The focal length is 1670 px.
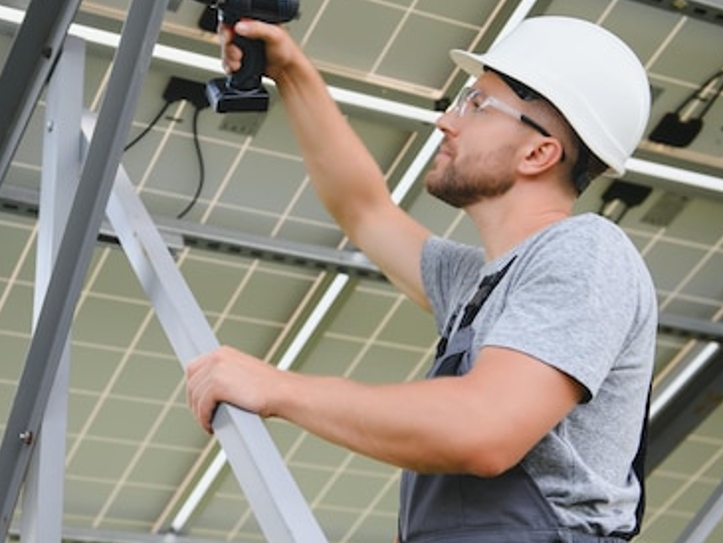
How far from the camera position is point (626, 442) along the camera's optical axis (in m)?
3.22

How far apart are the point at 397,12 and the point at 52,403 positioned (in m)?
2.63

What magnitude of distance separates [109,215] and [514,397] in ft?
8.98

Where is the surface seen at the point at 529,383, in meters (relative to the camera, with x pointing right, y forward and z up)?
(0.29, 2.90, -0.19)

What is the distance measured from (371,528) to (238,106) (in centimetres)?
571

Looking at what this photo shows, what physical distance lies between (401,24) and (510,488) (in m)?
4.34

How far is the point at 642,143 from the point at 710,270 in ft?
3.24

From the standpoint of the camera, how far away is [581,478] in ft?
10.2

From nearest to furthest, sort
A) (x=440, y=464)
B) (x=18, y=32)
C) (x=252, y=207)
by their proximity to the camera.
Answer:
(x=440, y=464) → (x=18, y=32) → (x=252, y=207)

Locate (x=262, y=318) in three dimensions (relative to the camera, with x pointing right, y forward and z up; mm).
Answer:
(-484, 8159, -228)

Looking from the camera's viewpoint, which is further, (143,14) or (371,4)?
(371,4)

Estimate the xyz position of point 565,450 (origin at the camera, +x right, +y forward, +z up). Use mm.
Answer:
(373, 3098, -329)

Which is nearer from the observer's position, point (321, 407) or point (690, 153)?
point (321, 407)

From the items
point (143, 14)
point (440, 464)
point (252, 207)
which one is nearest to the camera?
point (440, 464)

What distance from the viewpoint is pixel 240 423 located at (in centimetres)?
364

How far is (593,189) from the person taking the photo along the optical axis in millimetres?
7983

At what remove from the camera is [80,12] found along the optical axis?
676cm

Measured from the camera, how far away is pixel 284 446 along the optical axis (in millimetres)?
8771

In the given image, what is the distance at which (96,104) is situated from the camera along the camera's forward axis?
23.4 feet

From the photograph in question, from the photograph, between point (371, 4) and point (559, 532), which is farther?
point (371, 4)

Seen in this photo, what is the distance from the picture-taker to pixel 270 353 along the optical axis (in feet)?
27.4

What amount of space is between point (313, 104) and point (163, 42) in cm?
276

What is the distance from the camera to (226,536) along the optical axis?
9.06 metres
